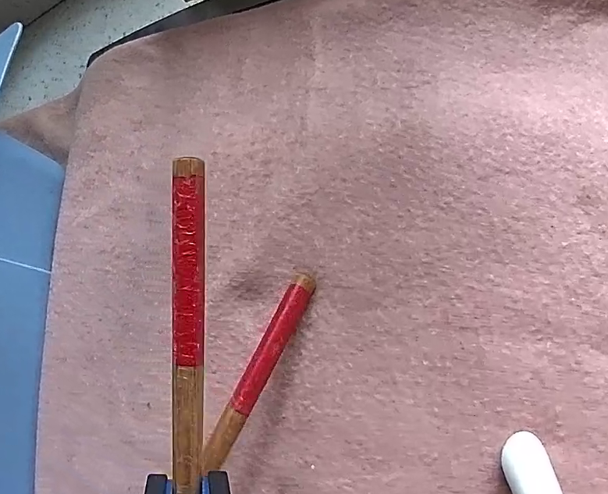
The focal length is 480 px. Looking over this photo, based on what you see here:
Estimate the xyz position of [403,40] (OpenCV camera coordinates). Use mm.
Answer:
(39, -76, 163)

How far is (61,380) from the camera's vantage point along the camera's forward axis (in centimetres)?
20.4

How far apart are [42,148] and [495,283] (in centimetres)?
28.7

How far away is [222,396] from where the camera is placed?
0.518 feet

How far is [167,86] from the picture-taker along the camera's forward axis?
21.9 cm

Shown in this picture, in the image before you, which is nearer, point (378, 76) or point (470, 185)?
point (470, 185)

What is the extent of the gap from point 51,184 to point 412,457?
22.5 centimetres

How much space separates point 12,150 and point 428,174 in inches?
7.91

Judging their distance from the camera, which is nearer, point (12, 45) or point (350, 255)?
point (350, 255)

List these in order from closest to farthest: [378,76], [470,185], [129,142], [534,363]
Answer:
[534,363] < [470,185] < [378,76] < [129,142]

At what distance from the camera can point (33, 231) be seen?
0.224 metres

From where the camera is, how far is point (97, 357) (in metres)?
0.196

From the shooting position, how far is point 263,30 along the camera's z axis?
199 mm

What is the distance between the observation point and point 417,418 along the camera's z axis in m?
0.128

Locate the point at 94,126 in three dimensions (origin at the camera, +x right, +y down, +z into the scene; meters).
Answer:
(-0.106, -0.069, 0.236)

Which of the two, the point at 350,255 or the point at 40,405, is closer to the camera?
the point at 350,255

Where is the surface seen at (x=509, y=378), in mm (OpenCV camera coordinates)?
(57, 32, 120)

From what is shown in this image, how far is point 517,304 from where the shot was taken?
0.409ft

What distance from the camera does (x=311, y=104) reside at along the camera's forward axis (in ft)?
0.567

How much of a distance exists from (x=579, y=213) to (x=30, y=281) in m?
0.239

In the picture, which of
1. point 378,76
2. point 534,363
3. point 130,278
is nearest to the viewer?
point 534,363

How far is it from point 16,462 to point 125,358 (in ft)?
0.305
